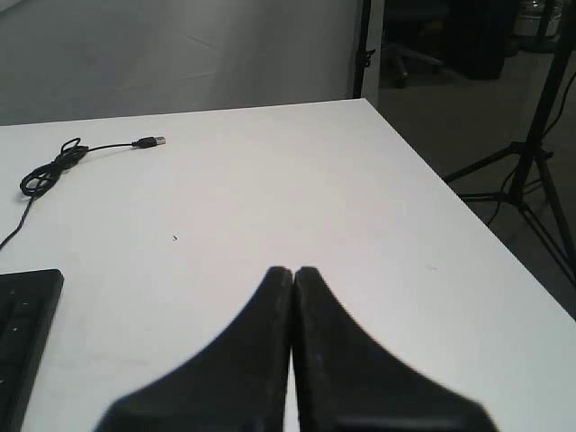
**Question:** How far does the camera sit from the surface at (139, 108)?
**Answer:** 102.7 cm.

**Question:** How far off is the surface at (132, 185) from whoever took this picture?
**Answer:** 47.0 cm.

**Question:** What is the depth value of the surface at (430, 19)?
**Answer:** 286.5 cm.

